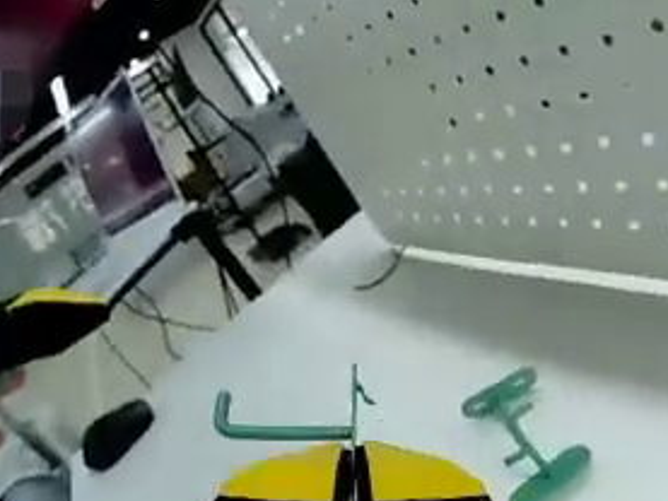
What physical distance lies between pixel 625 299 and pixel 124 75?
73.5cm

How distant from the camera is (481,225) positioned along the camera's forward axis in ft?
1.177

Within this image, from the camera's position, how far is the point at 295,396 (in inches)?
15.59

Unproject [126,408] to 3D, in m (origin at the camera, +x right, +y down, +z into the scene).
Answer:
(-0.220, 0.171, 0.494)

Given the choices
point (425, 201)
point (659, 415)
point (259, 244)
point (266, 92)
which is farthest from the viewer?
point (266, 92)

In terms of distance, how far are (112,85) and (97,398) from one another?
2437 mm

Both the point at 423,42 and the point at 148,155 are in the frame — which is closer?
the point at 423,42

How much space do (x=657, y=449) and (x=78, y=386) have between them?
126.31 inches

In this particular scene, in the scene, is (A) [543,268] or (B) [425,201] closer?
(A) [543,268]

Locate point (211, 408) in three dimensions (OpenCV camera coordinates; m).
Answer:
(-0.116, 0.150, 0.456)

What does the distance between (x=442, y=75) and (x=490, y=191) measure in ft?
0.284

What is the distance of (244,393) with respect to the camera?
1.469 ft

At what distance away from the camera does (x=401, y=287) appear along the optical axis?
1.468ft

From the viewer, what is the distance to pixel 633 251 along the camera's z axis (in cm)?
25.4

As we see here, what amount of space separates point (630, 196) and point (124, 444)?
1.621ft

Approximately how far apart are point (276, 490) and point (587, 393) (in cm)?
20.9

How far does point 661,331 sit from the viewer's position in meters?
0.232

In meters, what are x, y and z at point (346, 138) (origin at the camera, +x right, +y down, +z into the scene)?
(0.010, -0.096, 0.431)

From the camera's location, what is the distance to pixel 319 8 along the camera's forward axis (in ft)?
1.075

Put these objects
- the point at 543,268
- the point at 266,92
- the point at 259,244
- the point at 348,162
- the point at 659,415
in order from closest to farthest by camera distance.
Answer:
the point at 659,415
the point at 543,268
the point at 348,162
the point at 259,244
the point at 266,92

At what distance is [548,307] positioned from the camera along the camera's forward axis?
309 mm

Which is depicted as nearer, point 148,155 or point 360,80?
point 360,80

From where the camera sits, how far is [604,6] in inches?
6.79
